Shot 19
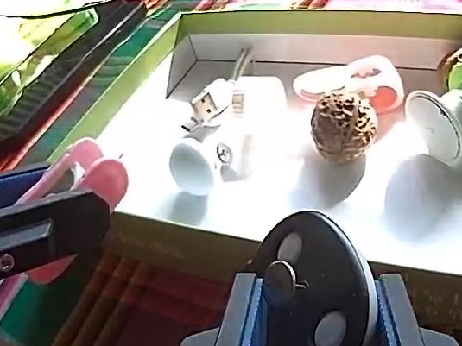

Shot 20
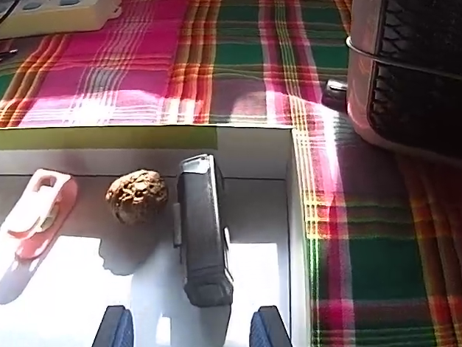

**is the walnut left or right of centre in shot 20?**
left

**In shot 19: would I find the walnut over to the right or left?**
right

